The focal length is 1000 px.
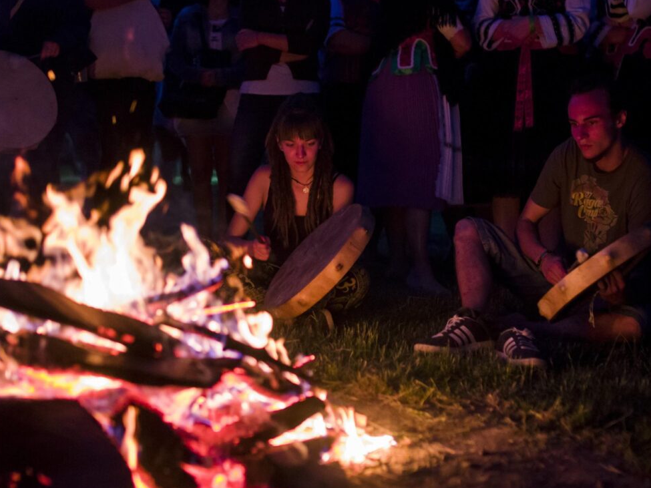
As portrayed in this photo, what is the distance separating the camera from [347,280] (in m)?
5.54

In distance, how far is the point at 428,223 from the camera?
6.63 m

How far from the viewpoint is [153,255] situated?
6627 mm

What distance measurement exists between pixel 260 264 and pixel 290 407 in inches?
82.2

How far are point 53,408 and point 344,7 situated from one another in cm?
441

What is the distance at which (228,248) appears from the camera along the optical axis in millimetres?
5590

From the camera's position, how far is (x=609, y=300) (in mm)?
5051

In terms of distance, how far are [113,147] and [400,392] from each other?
349 cm

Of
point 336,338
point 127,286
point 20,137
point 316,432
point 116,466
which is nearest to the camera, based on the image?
point 116,466

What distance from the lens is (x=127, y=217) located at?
460 cm

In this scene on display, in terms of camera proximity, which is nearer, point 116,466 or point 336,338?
point 116,466

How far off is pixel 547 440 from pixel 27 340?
1929 millimetres

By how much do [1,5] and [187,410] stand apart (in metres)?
3.99

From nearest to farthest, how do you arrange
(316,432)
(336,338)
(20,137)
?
(316,432) < (336,338) < (20,137)

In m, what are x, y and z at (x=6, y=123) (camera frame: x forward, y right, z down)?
(6.33, -2.04, -0.77)

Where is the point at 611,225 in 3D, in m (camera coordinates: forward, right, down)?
(5.05, 1.42, -0.09)

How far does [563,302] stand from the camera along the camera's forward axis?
4558mm

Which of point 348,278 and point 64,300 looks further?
point 348,278

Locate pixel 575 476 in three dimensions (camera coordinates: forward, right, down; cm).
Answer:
(346, 85, 79)

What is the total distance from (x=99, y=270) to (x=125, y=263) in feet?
0.42

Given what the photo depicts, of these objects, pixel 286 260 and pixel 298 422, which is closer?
pixel 298 422

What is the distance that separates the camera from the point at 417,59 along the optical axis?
6.43m

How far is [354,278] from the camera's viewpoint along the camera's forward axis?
5537mm
